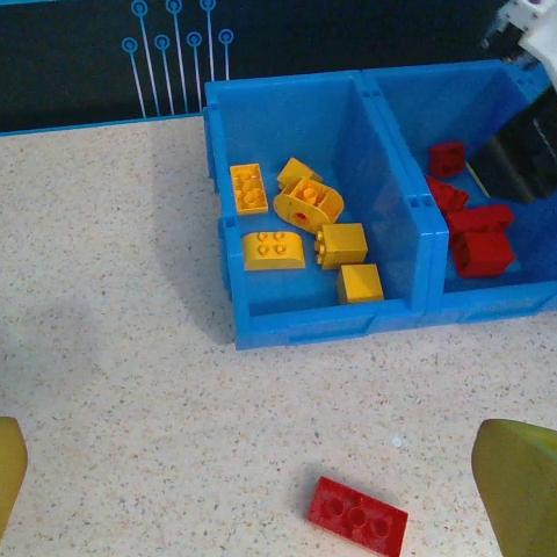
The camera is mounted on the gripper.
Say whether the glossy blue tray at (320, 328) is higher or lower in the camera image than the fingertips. Higher
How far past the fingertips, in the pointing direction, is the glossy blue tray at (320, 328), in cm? 23.7
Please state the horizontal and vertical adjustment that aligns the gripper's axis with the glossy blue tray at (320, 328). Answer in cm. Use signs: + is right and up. [5.9, -12.8]
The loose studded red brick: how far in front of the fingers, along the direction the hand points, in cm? 13.6
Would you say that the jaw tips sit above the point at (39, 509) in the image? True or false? True
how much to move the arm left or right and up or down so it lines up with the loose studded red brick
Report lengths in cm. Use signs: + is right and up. [7.8, -21.9]
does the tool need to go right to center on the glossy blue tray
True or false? True
